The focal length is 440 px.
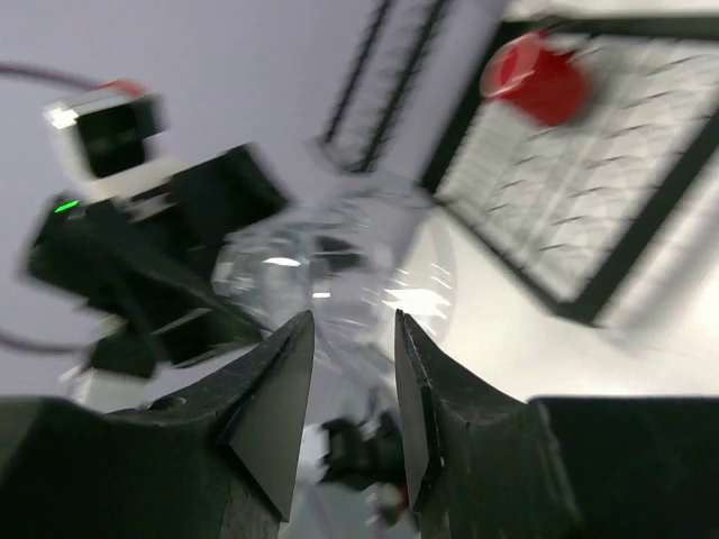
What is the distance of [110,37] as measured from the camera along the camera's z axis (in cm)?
62.9

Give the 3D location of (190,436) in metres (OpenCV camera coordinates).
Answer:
(-0.021, 0.020, 0.053)

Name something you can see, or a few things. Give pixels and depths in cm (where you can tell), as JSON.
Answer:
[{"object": "red mug", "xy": [537, 76], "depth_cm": 49.6}, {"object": "rack tray", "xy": [629, 202]}, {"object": "tumbler", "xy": [337, 270]}]

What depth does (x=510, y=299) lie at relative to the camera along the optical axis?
57.9 centimetres

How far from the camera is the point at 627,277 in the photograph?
0.41 m

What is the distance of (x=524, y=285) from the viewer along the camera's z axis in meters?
0.48

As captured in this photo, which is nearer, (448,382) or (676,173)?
(448,382)

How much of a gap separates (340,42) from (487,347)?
54.0 cm

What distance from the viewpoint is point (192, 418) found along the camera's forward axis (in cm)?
6.2

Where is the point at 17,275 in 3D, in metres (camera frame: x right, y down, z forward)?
(-0.543, 0.014, 0.673)

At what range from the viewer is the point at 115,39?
0.63 m

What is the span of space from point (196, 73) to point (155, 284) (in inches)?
21.87

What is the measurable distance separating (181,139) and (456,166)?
0.45 meters

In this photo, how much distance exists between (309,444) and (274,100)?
1.760 ft

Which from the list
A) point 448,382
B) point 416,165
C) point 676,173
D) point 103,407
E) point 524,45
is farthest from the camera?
point 416,165

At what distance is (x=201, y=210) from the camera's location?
272mm

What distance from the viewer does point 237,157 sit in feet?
0.94

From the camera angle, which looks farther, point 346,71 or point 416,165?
point 416,165
